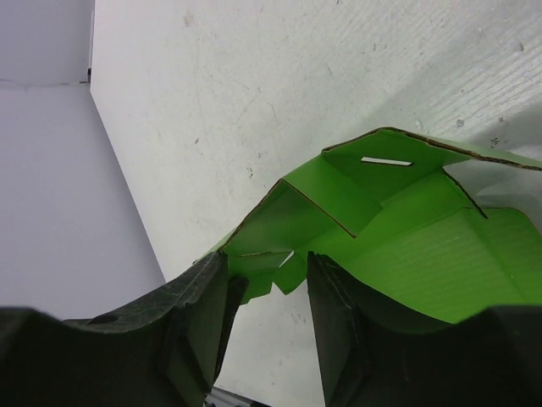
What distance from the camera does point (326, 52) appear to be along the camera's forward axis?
0.704 feet

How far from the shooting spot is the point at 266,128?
286 mm

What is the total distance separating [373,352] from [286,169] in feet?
0.735

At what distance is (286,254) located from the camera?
255 millimetres

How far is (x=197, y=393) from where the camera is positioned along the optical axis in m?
0.095

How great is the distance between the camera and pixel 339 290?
3.63 inches

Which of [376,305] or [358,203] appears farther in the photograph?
[358,203]

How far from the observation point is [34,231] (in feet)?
2.156

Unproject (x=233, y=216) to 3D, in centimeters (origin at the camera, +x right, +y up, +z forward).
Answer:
(-4.1, -1.6, 38.0)

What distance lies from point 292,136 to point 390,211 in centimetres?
10.4

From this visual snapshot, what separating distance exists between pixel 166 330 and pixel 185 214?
0.442 meters

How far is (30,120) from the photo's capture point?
0.714 m

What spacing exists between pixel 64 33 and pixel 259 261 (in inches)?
26.64

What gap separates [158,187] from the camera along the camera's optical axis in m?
0.571

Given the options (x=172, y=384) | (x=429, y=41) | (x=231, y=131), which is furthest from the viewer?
(x=231, y=131)

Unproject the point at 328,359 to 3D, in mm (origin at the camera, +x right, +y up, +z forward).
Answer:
(18, -47, 99)

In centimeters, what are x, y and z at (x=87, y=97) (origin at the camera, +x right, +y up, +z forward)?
(-43.4, 25.1, 78.9)

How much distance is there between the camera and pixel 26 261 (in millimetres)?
636

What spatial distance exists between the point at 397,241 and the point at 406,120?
7.1 centimetres

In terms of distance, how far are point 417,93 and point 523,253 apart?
0.093 meters

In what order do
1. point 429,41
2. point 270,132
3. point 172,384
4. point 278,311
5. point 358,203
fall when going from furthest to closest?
1. point 278,311
2. point 270,132
3. point 429,41
4. point 358,203
5. point 172,384

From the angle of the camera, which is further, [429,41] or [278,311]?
[278,311]

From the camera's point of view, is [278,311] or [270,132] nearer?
[270,132]
